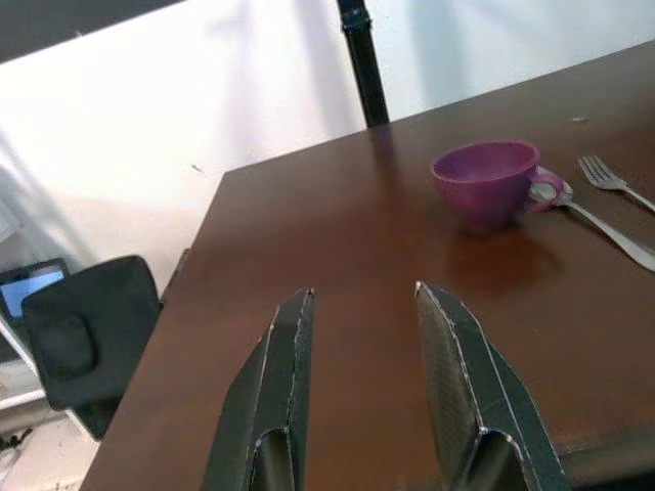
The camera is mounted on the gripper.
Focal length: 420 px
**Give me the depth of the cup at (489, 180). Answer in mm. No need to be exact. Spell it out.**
three hundred forty-five millimetres

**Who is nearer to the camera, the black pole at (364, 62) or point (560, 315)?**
point (560, 315)

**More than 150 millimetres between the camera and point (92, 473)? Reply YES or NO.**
YES

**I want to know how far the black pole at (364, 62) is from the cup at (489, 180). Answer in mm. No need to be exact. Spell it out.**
five hundred eighty-seven millimetres

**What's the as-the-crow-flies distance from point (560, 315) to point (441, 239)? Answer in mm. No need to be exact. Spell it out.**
one hundred thirty millimetres

